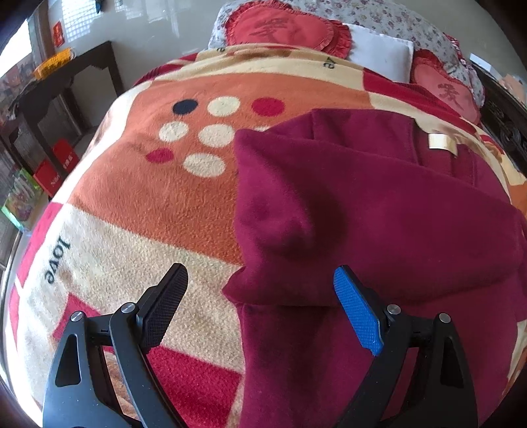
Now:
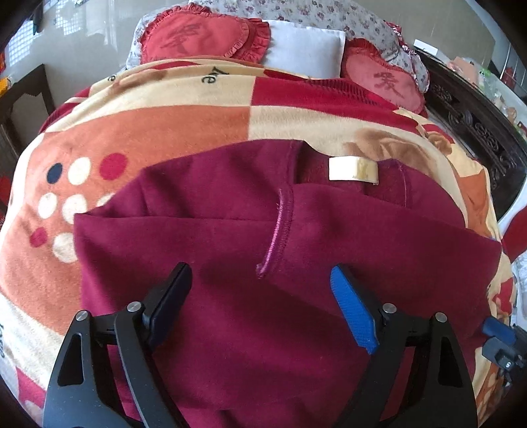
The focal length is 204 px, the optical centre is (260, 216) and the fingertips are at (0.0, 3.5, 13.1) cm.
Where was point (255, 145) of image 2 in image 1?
[388, 114]
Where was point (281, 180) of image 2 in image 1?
[405, 139]
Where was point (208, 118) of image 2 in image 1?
[340, 92]
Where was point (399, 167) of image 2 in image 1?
[468, 150]
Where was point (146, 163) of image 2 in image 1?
[303, 109]
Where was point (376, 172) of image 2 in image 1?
[456, 149]
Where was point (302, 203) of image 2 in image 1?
[418, 156]
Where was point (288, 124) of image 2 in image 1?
[396, 109]
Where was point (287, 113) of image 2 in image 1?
[394, 101]
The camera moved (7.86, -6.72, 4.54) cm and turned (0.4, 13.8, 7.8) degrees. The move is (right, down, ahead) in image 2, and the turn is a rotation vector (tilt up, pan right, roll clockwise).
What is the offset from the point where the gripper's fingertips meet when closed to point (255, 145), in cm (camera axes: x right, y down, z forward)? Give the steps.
Match in image 1: (388, 114)
Lens distortion: too large to triangulate
Estimated depth ≈ 14.0 cm
Right of the camera ≈ -0.3 cm
Down from the camera ≈ -5.1 cm
Offset = (right, down, depth) - fingertips = (-0.3, -5.1, 14.0) - (0.0, 3.5, 13.1) = (-0.3, -8.6, 0.9) cm
Between the fingers? no
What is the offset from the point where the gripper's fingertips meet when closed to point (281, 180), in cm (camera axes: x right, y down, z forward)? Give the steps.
Match in image 1: (405, 139)
Lens distortion: too large to triangulate
Estimated depth ≈ 14.0 cm
Right of the camera = (x - centre x) × depth / focal length = (281 - 260) × 14.0 / 204 = 1.4 cm
Down from the camera = (y - centre y) × depth / focal length = (180 - 216) × 14.0 / 204 = -2.5 cm
Offset = (right, down, depth) - fingertips = (1.4, -2.5, 14.0) - (0.0, 3.5, 13.1) = (1.4, -6.0, 0.9) cm
Between the fingers? no
